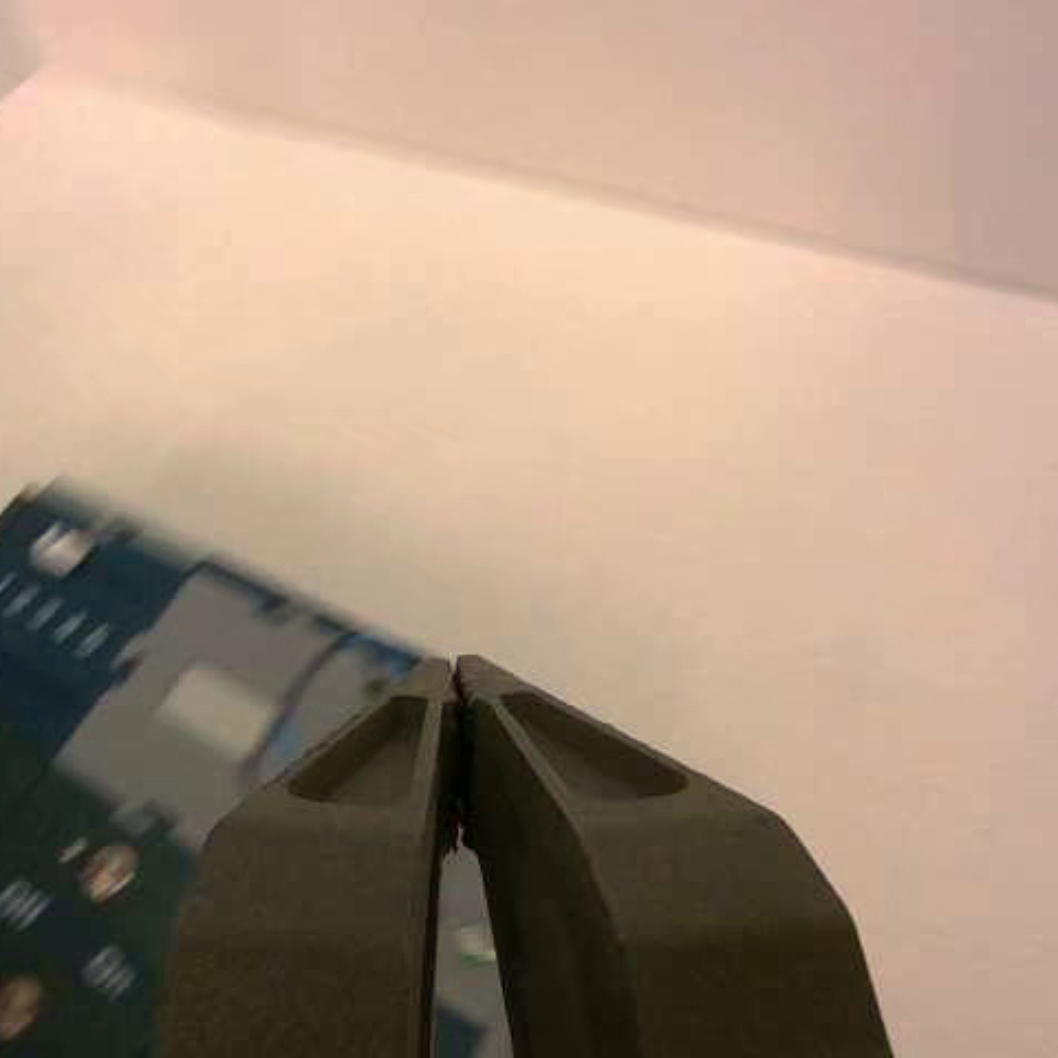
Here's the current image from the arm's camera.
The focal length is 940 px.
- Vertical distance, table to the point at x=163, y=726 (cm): 8.5
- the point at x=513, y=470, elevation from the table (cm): 0.0
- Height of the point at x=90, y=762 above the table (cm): 8.5
